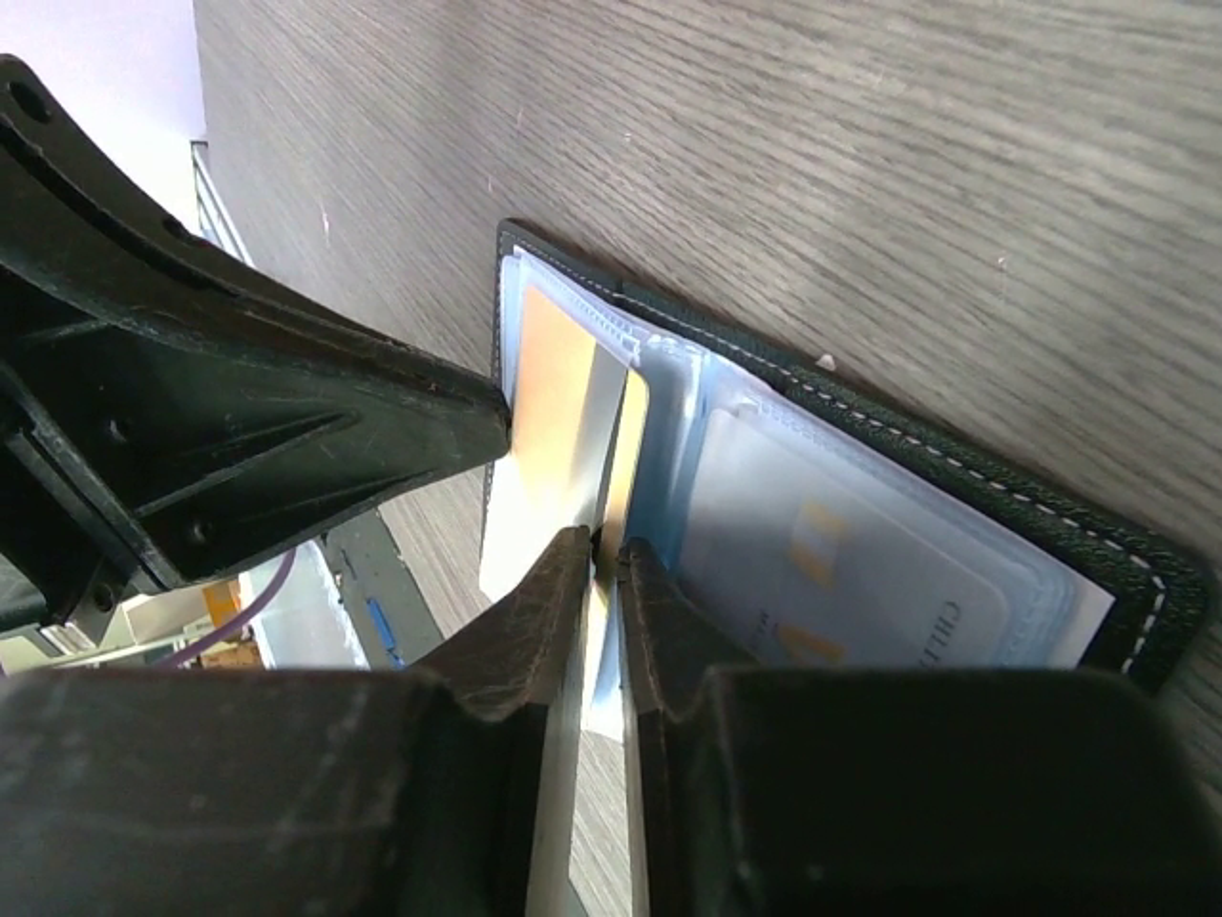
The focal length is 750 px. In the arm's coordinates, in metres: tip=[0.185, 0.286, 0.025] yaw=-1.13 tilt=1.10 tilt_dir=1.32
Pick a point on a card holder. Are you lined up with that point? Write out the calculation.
Card holder: pixel (1159, 591)
Spot straight below the gripper: (599, 548)
Offset right in the picture: about 0.091 m
Offset up in the picture: about 0.024 m (as if seen from straight overhead; perspective puts the point's pixel below the landing spot)
Picture right, in the arm's axes = (cos(yaw), sin(yaw)) = (cos(-1.13), sin(-1.13)) = (0.427, -0.904)
Picture up, in the arm's axes = (-sin(yaw), cos(yaw)) = (0.904, 0.427)
Move = offset right * picture right + offset up * picture up = 0.091 * (0.427, -0.904) + 0.024 * (0.904, 0.427) = (0.061, -0.072) m
Target = tip + move = (0.185, 0.286) + (0.061, -0.072) = (0.246, 0.214) m
Length of the move = sqrt(0.061^2 + (-0.072)^2) = 0.094 m
Lined up (within 0.02 m)? 0.094 >= 0.02, so no
